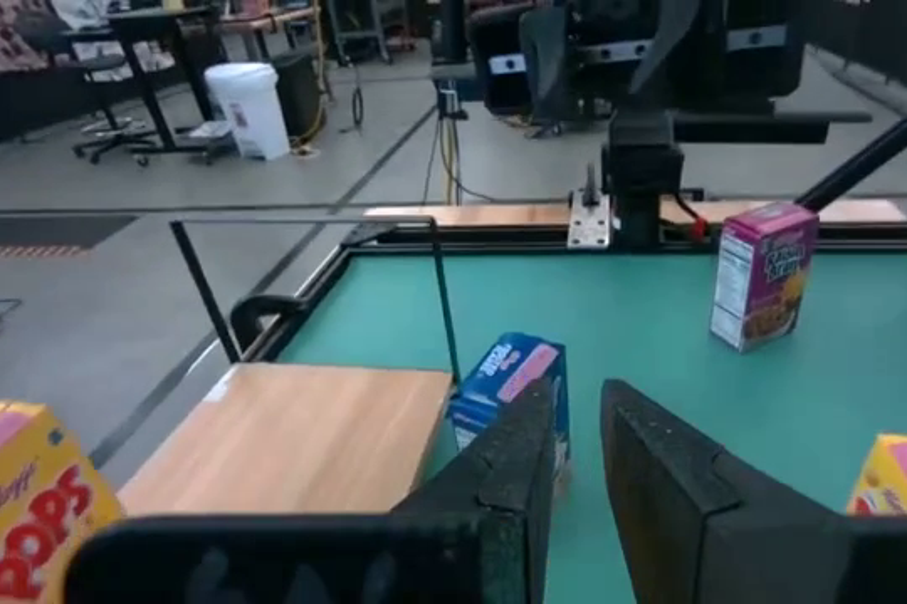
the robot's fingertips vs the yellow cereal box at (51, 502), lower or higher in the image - higher
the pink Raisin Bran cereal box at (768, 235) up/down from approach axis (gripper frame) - down: 4 cm
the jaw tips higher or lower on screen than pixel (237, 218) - lower
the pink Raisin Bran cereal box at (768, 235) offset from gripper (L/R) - right: 19 cm
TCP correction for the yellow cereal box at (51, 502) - left: 23 cm / down: 12 cm
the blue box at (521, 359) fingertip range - 21 cm
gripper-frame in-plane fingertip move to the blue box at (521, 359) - left: 1 cm / down: 8 cm
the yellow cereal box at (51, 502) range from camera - 25 cm
